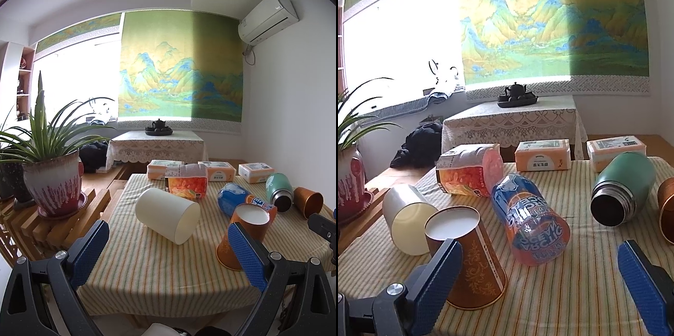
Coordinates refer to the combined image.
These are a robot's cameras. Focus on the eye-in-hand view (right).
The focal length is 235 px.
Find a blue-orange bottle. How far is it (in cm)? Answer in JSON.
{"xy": [531, 219], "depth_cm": 22.8}
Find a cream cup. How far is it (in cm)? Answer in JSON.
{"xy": [407, 219], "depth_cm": 25.0}
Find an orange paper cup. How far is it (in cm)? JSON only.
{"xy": [470, 261], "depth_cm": 18.5}
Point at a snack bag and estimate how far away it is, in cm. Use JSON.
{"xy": [466, 174], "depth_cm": 36.3}
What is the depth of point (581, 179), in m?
0.442
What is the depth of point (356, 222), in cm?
38.8
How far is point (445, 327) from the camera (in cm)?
17.8
